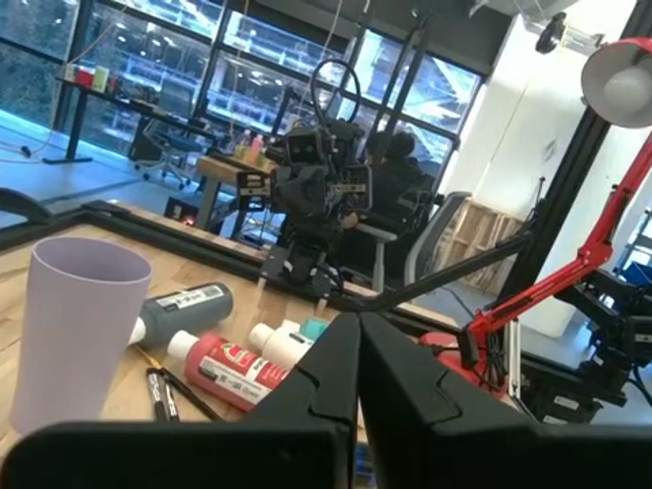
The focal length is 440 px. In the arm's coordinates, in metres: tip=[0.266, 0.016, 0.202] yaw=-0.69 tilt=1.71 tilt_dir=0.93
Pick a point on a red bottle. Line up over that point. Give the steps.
Red bottle: at (227, 368)
Spot straight below the gripper: below the picture
Error right in the picture ~ -0.046 m
Error up in the picture ~ 0.266 m
Picture right, in the arm's axes = (cos(yaw), sin(yaw)) = (cos(-0.69), sin(-0.69)) = (0.771, -0.637)
Picture up, in the arm's axes = (-sin(yaw), cos(yaw)) = (0.637, 0.771)
Move = error right * picture right + error up * picture up = -0.046 * (0.771, -0.637) + 0.266 * (0.637, 0.771) = (0.134, 0.234) m
New position = tip + move = (0.266, 0.016) + (0.134, 0.234) = (0.400, 0.250) m
Length of the move = sqrt(0.134**2 + 0.234**2) = 0.270 m
Lined up already (within 0.02 m)? 0.270 >= 0.02, so no
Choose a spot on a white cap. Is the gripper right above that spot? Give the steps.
White cap: at (181, 344)
Spot straight below the gripper: below the picture
Error right in the picture ~ -0.096 m
Error up in the picture ~ 0.288 m
Picture right, in the arm's axes = (cos(yaw), sin(yaw)) = (cos(-0.69), sin(-0.69)) = (0.771, -0.637)
Picture up, in the arm's axes = (-sin(yaw), cos(yaw)) = (0.637, 0.771)
Move = error right * picture right + error up * picture up = -0.096 * (0.771, -0.637) + 0.288 * (0.637, 0.771) = (0.109, 0.283) m
New position = tip + move = (0.266, 0.016) + (0.109, 0.283) = (0.375, 0.299) m
Length of the move = sqrt(0.109**2 + 0.283**2) = 0.303 m
Lined up (within 0.02 m)? 0.303 >= 0.02, so no
